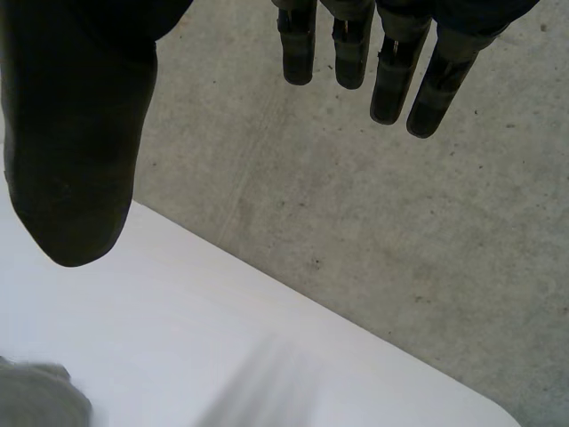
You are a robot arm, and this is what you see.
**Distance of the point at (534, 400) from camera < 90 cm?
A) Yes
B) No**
A) Yes

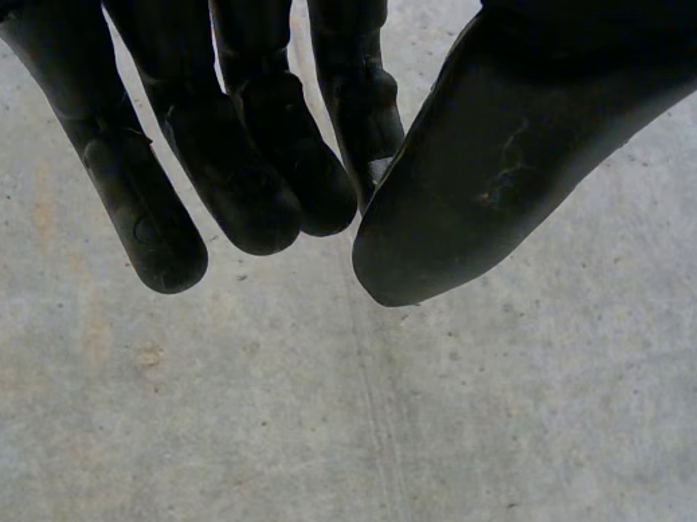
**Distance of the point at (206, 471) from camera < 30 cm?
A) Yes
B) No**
B) No

